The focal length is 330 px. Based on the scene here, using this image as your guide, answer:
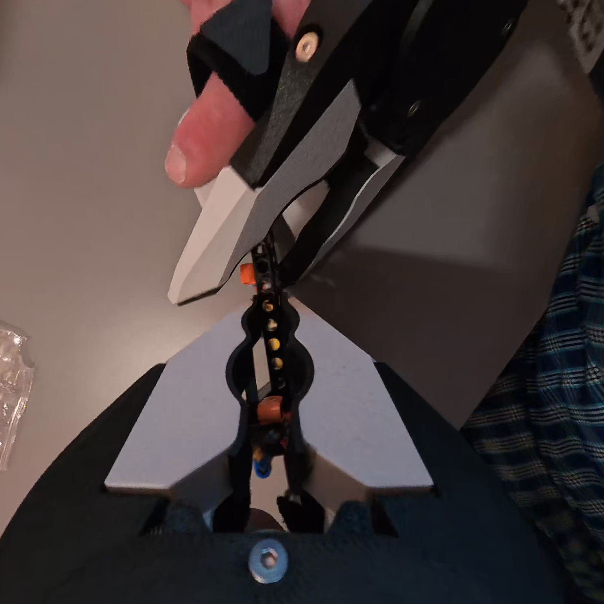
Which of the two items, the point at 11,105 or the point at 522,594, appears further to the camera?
the point at 11,105

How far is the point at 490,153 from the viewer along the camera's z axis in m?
0.203

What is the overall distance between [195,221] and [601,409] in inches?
9.51

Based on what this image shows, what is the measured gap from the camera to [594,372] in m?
0.170

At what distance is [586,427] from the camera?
17.9 centimetres

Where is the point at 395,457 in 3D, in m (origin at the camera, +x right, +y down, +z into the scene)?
(0.019, 0.033, 0.068)

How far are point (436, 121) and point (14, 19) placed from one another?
10.60 inches

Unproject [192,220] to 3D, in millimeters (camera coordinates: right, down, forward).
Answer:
(-73, -52, 213)

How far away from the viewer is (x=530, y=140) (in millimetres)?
202

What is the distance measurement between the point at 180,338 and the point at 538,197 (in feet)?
0.753

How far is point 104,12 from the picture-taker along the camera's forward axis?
0.684 ft

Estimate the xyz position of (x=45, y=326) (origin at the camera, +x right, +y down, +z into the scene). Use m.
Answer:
(-0.188, 0.018, 0.220)

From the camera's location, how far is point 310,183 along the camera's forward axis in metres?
0.125

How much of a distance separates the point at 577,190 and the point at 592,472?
0.159 metres

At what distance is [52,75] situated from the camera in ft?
0.695

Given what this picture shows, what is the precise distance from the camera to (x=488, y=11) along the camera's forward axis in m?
0.115

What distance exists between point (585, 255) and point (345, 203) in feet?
0.384

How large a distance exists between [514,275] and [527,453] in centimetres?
12.9

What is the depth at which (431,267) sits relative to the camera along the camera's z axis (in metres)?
0.207
